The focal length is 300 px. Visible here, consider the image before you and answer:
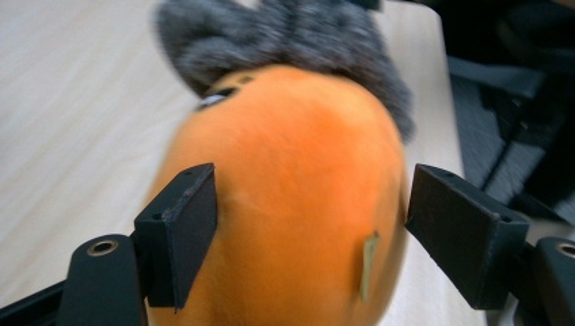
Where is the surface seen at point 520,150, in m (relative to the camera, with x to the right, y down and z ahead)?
(0.910, -0.051, 1.142)

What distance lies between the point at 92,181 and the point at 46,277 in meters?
0.066

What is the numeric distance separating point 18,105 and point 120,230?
16.6cm

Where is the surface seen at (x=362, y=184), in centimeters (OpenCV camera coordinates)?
(2.3, 0.6, 8.9)

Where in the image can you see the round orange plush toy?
(285, 204)

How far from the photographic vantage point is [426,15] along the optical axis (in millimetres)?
374

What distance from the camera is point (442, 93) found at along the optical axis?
28.4cm

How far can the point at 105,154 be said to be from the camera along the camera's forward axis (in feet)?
0.732

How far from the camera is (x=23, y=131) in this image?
0.234 meters

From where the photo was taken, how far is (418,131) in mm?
252

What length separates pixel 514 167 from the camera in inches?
43.04

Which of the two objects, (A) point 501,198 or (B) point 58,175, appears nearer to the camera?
(B) point 58,175

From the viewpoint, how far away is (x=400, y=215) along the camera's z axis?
0.325 feet

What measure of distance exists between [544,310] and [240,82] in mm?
105

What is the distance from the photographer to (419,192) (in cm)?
9.5

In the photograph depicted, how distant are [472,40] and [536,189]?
3.092 feet

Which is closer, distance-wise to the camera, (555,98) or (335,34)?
(335,34)

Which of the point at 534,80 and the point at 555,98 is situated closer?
the point at 555,98
